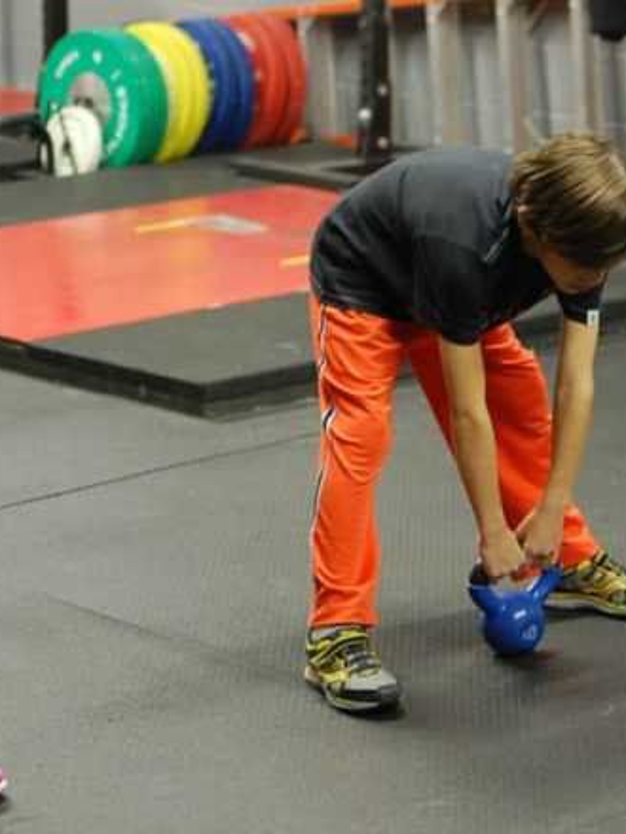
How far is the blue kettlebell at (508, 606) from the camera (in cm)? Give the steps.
Edge pixels: (474, 567), (534, 652)
Physical size ≈ 15.3 cm
Apparent size = √((534 − 474)² + (652 − 567)²) = 104 px
Focal length ≈ 2430 px
Depth = focal length × physical size ÷ apparent size = 2430 × 15.3 ÷ 104 = 357.5 cm
